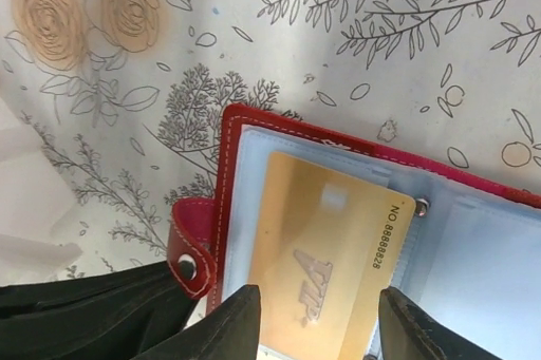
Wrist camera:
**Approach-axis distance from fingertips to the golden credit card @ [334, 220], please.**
1.0 inches

